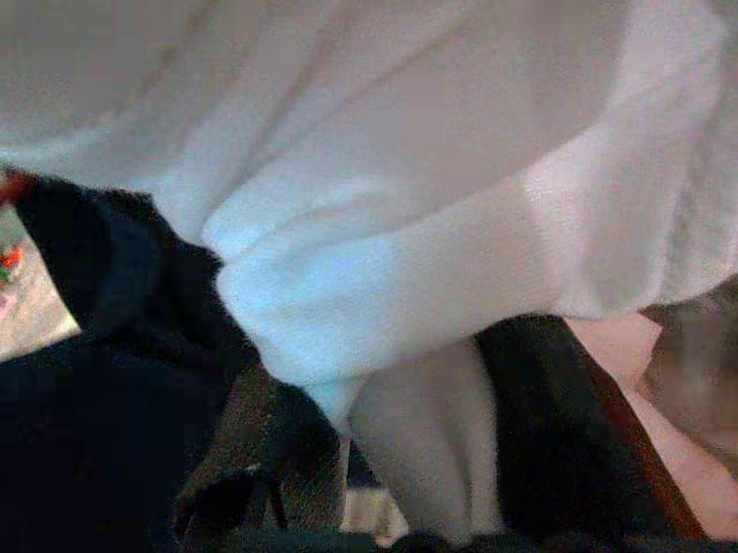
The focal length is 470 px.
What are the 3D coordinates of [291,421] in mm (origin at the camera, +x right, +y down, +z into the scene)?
(-10, 20, 62)

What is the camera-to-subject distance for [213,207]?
6.4cm

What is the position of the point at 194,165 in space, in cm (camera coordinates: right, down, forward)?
(-2.3, -1.4, 6.2)

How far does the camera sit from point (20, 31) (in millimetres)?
64

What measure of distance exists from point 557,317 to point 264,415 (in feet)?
0.14

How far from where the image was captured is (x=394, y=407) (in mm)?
60

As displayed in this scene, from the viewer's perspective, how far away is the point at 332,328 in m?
0.06

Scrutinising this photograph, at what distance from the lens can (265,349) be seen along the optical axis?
63mm

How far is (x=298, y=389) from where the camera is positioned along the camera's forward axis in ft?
0.21

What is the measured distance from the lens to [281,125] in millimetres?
58

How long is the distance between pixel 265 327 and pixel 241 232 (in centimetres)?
1.3

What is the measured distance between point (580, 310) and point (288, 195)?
0.04 m

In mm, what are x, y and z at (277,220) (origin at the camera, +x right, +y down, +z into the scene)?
(-11, -6, 58)

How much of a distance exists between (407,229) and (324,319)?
0.049 feet

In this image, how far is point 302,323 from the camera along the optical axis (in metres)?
0.06

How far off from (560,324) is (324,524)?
0.04m

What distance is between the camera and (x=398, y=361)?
5.9 centimetres
